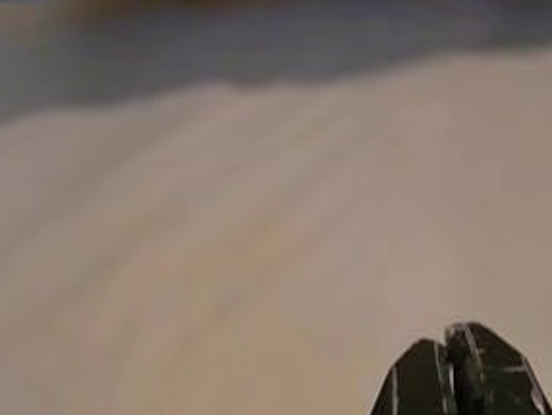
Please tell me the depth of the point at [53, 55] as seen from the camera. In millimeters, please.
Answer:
Maybe 375 millimeters.
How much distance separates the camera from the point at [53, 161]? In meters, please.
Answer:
Depth: 0.333 meters.
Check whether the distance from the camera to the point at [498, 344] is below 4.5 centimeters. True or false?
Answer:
False
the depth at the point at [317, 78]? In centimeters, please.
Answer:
30.7 centimeters, roughly.
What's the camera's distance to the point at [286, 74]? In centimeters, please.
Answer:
Somewhere near 31.4 centimeters.
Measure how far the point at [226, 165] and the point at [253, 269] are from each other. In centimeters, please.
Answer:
Best guess: 5.0 centimeters.
